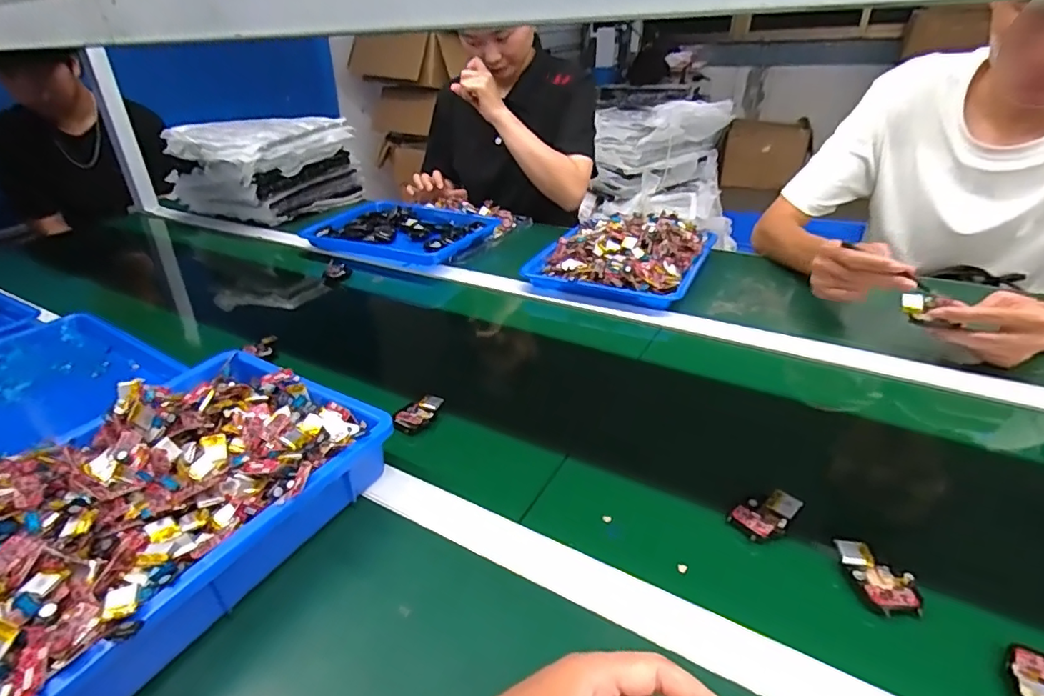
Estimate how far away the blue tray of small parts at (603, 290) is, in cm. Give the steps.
Endpoints: (522, 265), (698, 272)
True size ~ 29.5 cm
Size in pixels = sqrt((698 - 522)**2 + (272 - 265)**2) = 176 px
Focal length ~ 550 px
Distance = focal length * true size / size in pixels = 550 * 29.5 / 176 = 92.2 cm
